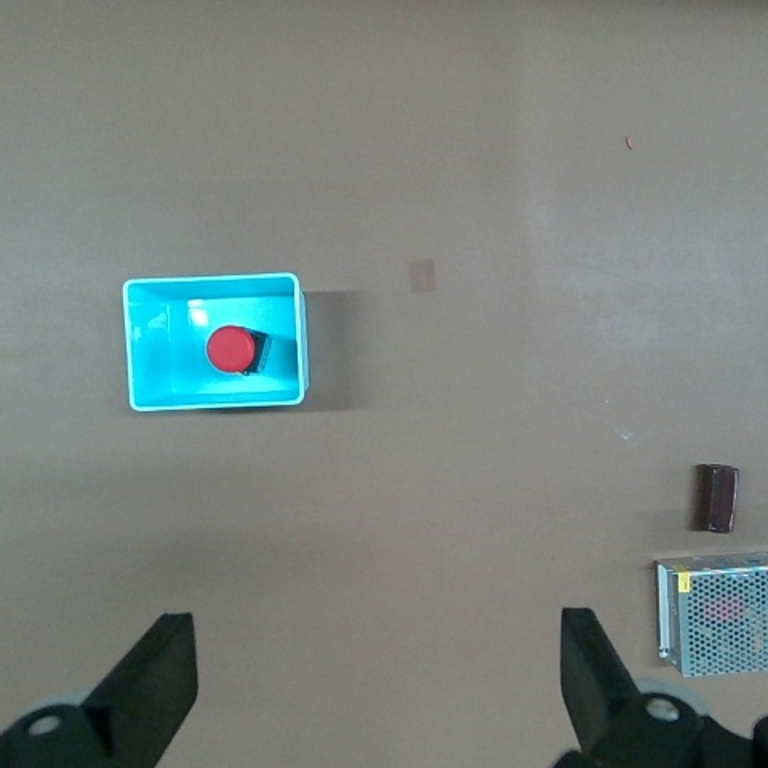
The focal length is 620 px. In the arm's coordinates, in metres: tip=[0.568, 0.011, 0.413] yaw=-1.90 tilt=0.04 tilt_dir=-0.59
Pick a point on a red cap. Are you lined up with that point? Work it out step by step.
Red cap: at (232, 344)
Spot straight below the gripper: (406, 434)
Offset right in the picture: about -0.138 m
Offset up in the picture: about 0.084 m
Picture right, in the arm's axes = (cos(yaw), sin(yaw)) = (cos(-1.90), sin(-1.90)) = (-0.323, -0.946)
Picture up, in the arm's axes = (-sin(yaw), cos(yaw)) = (0.946, -0.323)
Move = offset right * picture right + offset up * picture up = -0.138 * (-0.323, -0.946) + 0.084 * (0.946, -0.323) = (0.124, 0.103) m
Target = tip + move = (0.568, 0.011) + (0.124, 0.103) = (0.692, 0.114) m
Distance to move = sqrt(0.124^2 + 0.103^2) = 0.161 m
Lined up (within 0.02 m)? 0.161 >= 0.02, so no
